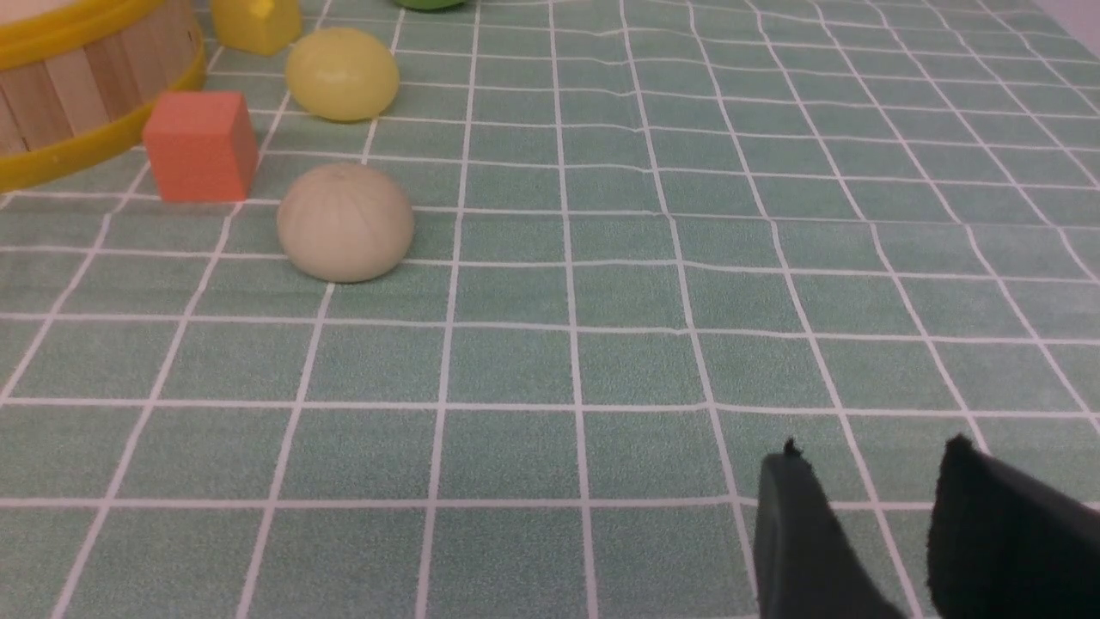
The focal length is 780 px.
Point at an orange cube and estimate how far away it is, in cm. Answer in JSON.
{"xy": [196, 134], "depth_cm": 32.8}
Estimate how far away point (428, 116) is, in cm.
42.0
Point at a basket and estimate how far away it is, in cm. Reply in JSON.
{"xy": [97, 54], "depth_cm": 34.5}
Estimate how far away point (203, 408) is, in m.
0.27
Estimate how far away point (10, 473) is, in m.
0.24
